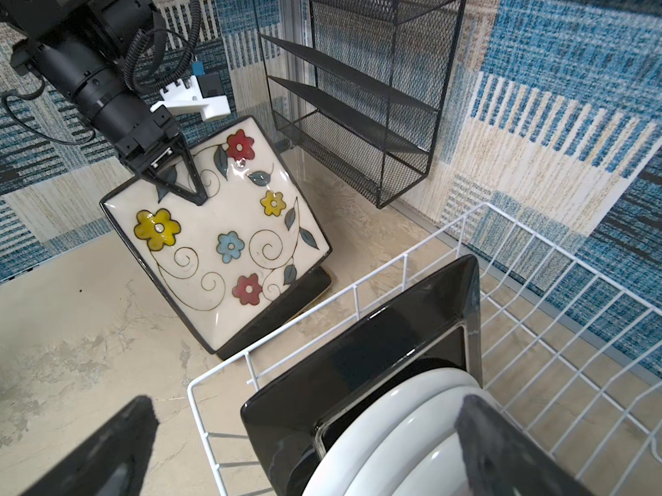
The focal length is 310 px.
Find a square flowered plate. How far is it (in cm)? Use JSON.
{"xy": [230, 253], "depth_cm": 40.5}
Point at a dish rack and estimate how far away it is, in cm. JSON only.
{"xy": [615, 385], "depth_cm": 39.1}
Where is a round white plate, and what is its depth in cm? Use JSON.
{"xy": [347, 456], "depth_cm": 20.2}
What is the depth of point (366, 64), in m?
0.59
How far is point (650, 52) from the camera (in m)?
0.30
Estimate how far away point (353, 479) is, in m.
0.20
